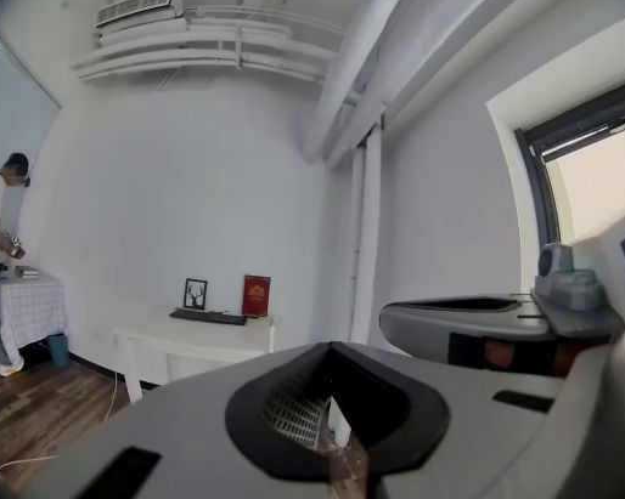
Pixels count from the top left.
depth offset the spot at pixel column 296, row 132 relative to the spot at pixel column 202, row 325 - 0.55 m
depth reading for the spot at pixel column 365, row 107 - 0.78 m
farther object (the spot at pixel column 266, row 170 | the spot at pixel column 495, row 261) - the spot at pixel column 266, row 170
